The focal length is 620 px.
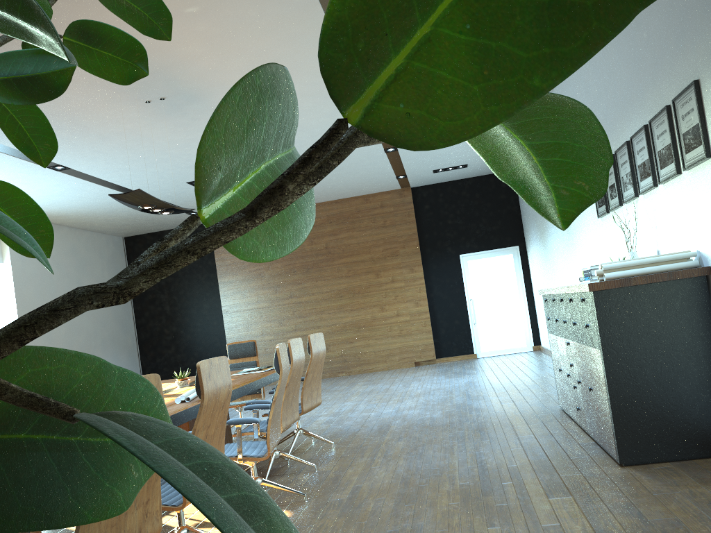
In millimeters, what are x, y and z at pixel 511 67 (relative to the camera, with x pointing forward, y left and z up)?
(302, -77, 112)

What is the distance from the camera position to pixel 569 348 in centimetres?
524

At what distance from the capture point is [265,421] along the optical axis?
541cm

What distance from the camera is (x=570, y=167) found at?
1.78ft

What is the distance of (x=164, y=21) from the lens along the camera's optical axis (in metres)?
1.53

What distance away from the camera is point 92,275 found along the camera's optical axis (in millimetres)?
12460

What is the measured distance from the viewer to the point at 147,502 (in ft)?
8.84

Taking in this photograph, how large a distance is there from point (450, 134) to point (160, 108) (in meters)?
6.85

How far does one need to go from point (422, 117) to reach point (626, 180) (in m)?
5.60

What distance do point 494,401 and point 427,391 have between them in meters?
1.71

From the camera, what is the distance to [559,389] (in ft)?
20.0

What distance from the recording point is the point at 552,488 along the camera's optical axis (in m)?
3.84

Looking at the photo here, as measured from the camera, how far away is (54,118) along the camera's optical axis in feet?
21.0

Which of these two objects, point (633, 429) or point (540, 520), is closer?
point (540, 520)

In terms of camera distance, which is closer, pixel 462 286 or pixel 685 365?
pixel 685 365

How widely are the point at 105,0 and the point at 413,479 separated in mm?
3766

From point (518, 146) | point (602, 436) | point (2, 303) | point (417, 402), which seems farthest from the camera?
point (2, 303)

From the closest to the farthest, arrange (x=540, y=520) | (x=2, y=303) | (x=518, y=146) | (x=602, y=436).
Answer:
(x=518, y=146) → (x=540, y=520) → (x=602, y=436) → (x=2, y=303)

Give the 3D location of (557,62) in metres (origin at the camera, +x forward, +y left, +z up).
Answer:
(0.29, -0.10, 0.11)

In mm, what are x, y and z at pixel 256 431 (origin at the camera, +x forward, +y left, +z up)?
(4638, 746, -1029)

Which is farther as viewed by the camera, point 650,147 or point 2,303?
point 2,303

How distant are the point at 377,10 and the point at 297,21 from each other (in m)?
5.24

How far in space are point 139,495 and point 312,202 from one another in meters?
2.50
